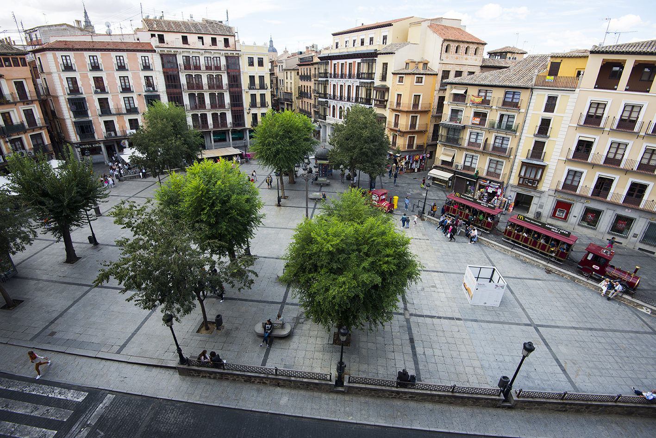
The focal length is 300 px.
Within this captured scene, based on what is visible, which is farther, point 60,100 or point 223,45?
point 223,45

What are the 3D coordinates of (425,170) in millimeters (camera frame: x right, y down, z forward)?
(14237, -7119, 43750)

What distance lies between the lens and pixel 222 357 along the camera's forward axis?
14.0m

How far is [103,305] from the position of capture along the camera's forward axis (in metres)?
16.9

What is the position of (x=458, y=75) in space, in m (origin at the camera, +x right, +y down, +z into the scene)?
(17.47, -19.31, 40.31)

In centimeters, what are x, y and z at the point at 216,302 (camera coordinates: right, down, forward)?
(-649, 486, 1747)

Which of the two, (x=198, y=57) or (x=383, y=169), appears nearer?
(x=383, y=169)

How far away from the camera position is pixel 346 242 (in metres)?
12.4

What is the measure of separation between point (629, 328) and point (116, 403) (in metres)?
25.5

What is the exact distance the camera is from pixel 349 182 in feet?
126

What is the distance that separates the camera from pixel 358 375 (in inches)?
526

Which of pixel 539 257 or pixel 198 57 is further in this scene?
pixel 198 57

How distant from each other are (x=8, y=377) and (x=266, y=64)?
47.6 m

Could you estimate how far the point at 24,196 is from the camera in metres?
17.9

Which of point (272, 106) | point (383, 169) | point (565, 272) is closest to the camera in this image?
point (565, 272)

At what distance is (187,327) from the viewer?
615 inches

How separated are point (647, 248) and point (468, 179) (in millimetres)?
15948

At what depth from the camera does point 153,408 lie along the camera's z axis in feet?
39.3

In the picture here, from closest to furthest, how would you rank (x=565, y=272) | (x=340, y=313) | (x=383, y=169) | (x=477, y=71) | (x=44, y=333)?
(x=340, y=313)
(x=44, y=333)
(x=565, y=272)
(x=383, y=169)
(x=477, y=71)

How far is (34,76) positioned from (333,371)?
5418 centimetres

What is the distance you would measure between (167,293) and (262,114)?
4335 cm

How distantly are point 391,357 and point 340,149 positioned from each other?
941 inches

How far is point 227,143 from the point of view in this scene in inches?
1956
